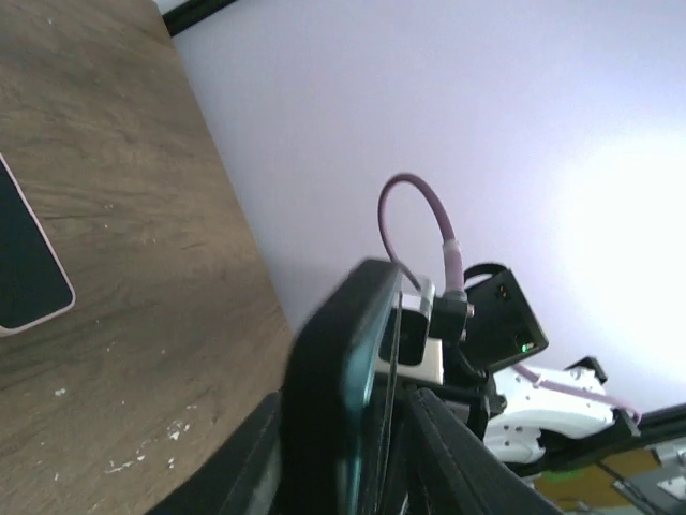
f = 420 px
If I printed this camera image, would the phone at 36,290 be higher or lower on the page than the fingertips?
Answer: In the camera image, the phone at 36,290 appears higher than the fingertips.
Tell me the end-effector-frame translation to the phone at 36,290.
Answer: It's 10 in to the left, 3 in down and 8 in forward.
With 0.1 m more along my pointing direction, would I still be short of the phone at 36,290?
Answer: Yes
